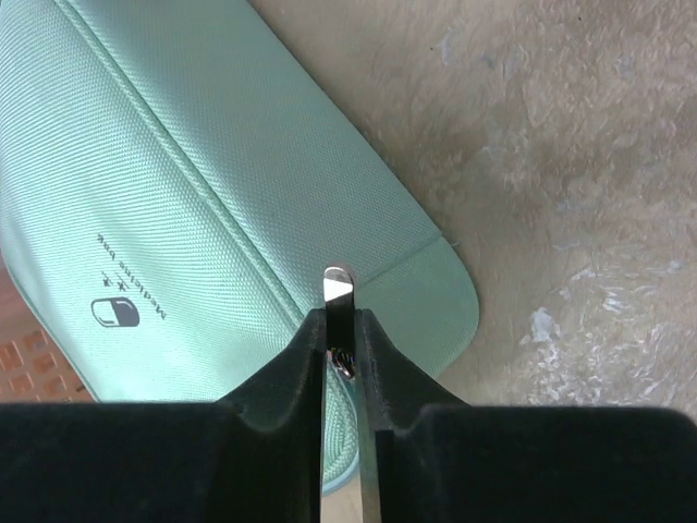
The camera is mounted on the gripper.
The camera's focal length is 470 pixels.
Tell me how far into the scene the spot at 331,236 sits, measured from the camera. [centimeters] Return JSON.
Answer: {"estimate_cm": 17.8}
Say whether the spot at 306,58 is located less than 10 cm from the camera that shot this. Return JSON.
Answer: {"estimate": false}
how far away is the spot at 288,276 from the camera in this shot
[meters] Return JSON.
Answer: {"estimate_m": 0.164}
